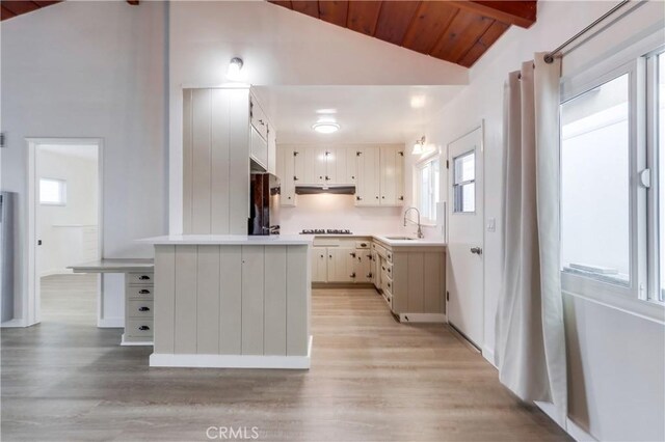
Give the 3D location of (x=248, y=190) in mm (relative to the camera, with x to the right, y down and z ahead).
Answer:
(-787, -288, 2990)

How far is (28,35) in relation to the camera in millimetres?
3357

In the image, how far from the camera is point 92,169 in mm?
7066

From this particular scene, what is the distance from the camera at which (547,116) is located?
1757 mm

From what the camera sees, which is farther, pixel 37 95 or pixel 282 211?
pixel 282 211

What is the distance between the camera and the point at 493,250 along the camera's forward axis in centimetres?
251

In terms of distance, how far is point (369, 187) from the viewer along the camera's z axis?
531 centimetres

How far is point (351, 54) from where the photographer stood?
297cm

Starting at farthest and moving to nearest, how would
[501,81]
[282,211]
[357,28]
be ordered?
[282,211] → [357,28] → [501,81]

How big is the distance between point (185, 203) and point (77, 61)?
2076 mm

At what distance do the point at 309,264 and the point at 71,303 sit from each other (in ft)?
12.3

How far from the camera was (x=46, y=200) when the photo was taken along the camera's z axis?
6027 millimetres

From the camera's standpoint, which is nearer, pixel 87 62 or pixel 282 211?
pixel 87 62

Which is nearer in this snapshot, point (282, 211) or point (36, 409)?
point (36, 409)

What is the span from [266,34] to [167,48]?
4.07ft

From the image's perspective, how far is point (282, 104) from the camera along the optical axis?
3436mm

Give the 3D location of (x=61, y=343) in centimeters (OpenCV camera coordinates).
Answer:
(-247, 112, 290)

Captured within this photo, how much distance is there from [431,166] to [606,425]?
3283 millimetres

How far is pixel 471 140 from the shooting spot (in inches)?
113

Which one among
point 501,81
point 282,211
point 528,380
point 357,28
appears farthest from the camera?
point 282,211

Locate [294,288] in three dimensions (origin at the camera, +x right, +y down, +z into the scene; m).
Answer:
(-0.29, 0.52, 2.45)

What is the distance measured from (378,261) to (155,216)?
2957mm

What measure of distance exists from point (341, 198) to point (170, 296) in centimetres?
361
